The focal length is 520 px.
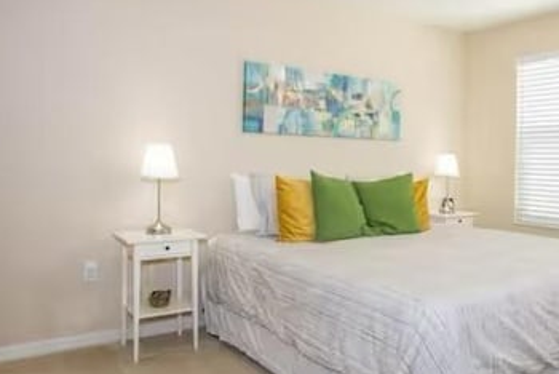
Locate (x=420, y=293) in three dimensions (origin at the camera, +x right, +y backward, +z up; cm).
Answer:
(56, -202, -42)

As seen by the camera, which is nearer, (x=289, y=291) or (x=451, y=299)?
(x=451, y=299)

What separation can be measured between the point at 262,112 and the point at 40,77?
57.5 inches

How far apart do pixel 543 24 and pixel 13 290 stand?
4.47 m

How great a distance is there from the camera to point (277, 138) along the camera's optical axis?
4.01 meters

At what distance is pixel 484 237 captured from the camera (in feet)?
10.8

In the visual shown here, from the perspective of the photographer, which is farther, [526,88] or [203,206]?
[526,88]

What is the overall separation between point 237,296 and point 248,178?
3.07ft

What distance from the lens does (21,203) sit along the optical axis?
321 cm

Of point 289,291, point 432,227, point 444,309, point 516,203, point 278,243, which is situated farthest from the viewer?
point 516,203

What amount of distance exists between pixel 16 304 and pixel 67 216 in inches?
22.1

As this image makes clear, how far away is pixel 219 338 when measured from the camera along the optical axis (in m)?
3.44

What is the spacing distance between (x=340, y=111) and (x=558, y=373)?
2.59 meters

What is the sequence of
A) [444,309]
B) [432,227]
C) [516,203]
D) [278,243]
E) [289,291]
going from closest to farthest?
[444,309] → [289,291] → [278,243] → [432,227] → [516,203]

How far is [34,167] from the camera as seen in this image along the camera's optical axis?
3229 mm

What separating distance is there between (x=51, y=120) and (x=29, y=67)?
321 millimetres

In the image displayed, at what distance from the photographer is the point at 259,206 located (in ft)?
12.0

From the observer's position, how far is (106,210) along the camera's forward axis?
3434 mm

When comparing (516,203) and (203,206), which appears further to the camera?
(516,203)

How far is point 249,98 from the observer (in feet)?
12.7

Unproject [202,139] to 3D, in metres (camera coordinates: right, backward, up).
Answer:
(-0.53, -3.71, 0.33)

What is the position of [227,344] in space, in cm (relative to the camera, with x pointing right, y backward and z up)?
(-31, -332, -97)

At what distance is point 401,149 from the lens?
470cm
